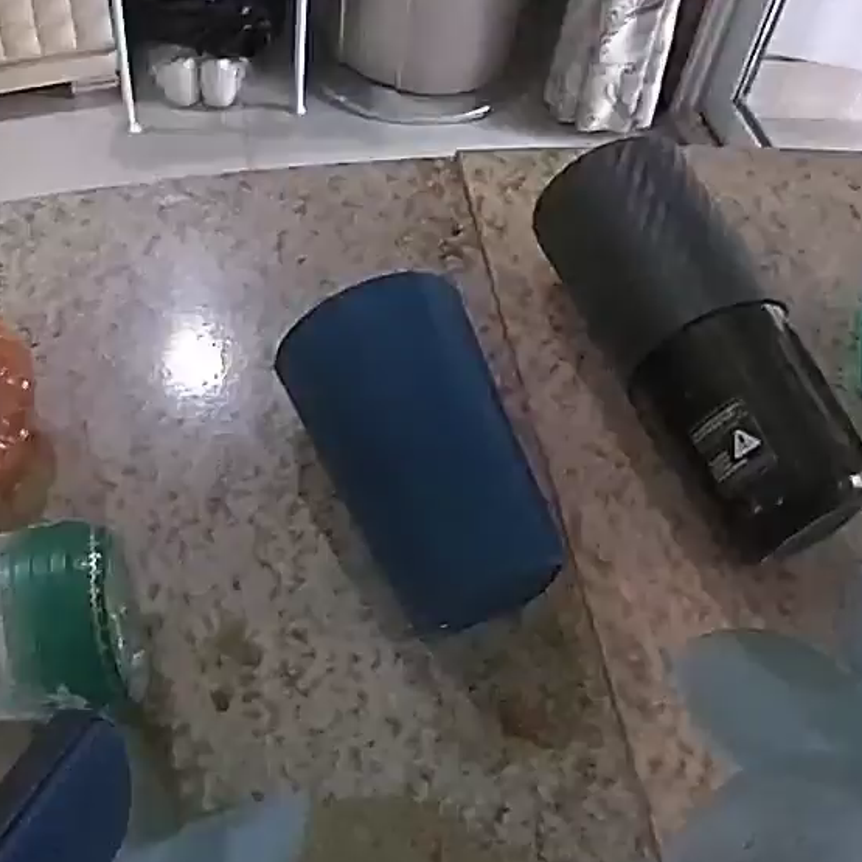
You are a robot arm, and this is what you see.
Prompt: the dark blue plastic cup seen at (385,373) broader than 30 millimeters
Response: Yes

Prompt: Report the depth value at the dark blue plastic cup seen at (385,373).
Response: It's roughly 324 millimeters from the lens.

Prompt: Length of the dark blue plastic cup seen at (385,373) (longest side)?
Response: around 126 millimeters

